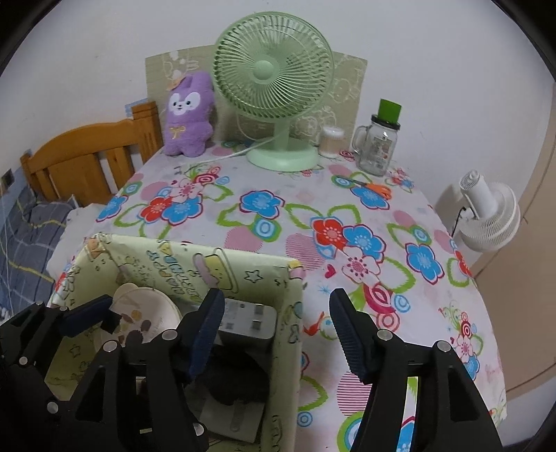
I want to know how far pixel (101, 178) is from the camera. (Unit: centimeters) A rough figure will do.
58cm.
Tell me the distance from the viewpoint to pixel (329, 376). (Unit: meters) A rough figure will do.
0.17m.
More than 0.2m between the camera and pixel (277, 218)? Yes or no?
Yes.
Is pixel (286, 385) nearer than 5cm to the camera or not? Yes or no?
No.
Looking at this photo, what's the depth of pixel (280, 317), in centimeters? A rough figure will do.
14cm.
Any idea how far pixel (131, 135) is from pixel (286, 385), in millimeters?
686mm.
